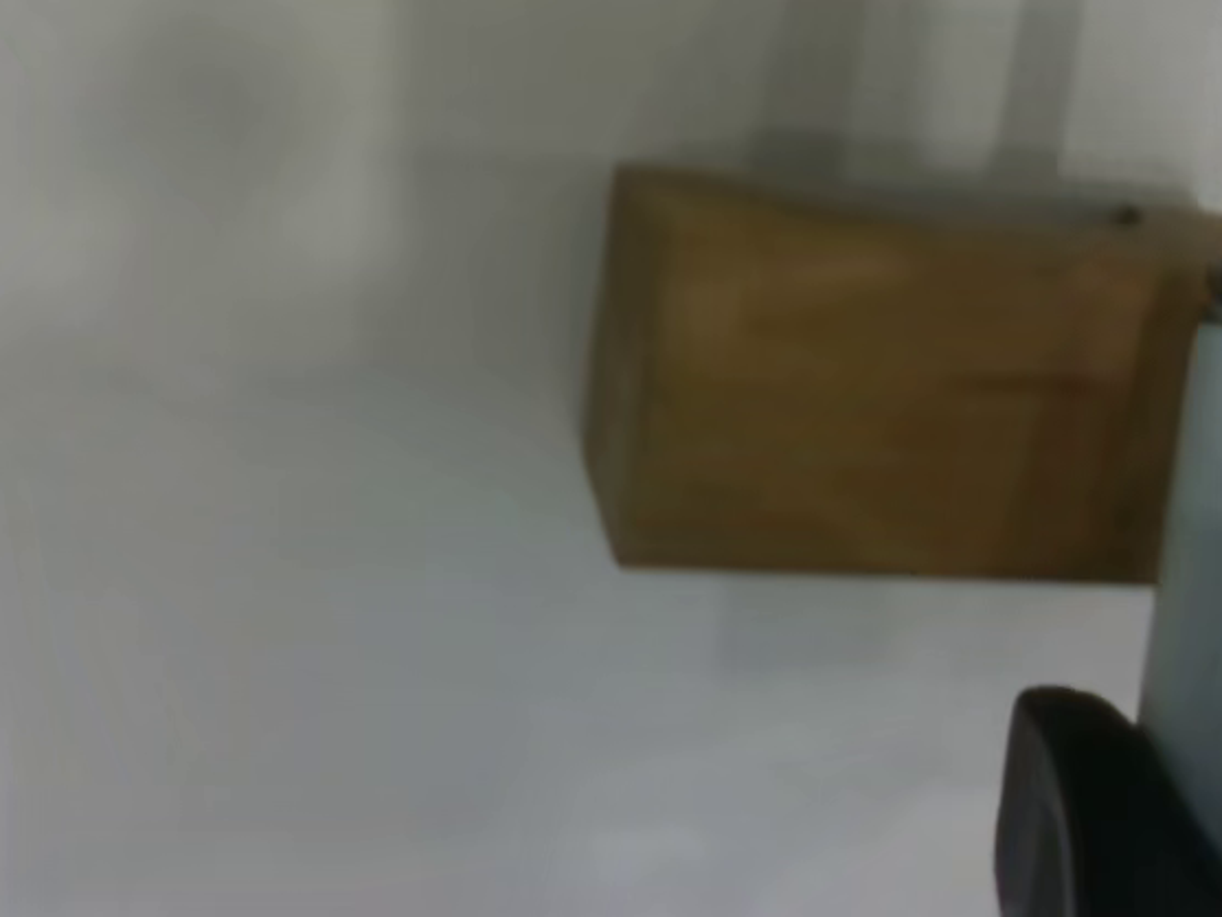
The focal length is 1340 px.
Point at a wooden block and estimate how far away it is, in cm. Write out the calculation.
Pixel: (834, 391)
Edges: (891, 574), (918, 220)
Size in the image = √((918 - 891)² + (574 - 220)²) = 355 px
Physical size ≈ 3.1 cm
Depth = focal length · physical size / size in the image = 1340 · 3.1 / 355 = 11.7 cm
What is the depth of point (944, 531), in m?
0.118
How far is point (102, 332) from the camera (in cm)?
13.3
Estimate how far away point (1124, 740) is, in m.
0.113
